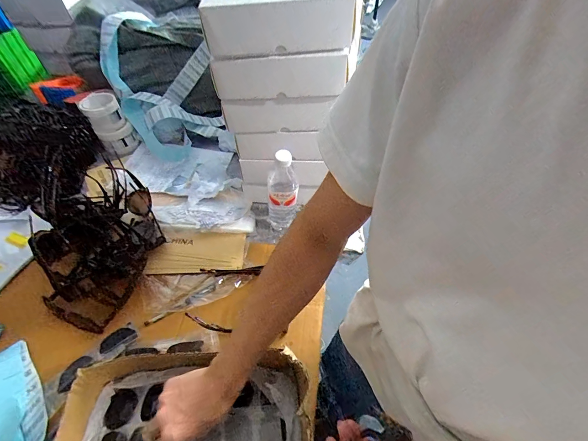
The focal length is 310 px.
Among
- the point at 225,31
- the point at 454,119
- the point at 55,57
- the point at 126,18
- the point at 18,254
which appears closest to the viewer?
the point at 454,119

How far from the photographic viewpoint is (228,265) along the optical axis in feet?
2.176

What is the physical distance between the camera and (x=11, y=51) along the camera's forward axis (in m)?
1.325

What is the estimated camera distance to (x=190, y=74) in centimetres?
90.3

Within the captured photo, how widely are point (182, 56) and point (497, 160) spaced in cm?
94.3

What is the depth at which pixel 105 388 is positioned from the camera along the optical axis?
47.1cm

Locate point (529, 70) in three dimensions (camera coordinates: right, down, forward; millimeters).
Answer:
(135, -86, 178)

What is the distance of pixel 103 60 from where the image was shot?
836 mm

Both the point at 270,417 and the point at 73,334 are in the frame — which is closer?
the point at 270,417

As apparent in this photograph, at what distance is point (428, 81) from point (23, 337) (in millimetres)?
794

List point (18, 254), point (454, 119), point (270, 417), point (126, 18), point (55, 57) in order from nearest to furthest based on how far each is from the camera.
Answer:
point (454, 119) < point (270, 417) < point (18, 254) < point (126, 18) < point (55, 57)

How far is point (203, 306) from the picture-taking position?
60.6 centimetres

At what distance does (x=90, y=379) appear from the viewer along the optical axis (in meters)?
0.444

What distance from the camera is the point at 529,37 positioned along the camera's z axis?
176 millimetres

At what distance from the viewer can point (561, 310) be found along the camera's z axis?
205 millimetres

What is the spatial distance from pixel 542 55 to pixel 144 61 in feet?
3.315

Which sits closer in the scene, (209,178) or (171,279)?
(171,279)

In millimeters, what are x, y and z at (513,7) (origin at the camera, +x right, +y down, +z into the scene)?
(125, -121, 177)

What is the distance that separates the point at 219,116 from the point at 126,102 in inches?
10.29

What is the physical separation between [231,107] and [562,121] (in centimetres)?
51.4

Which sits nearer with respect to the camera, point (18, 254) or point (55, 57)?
point (18, 254)

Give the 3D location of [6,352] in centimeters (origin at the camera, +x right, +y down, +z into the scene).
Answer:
(-51.4, 23.6, 55.5)

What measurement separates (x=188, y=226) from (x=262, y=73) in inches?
14.64
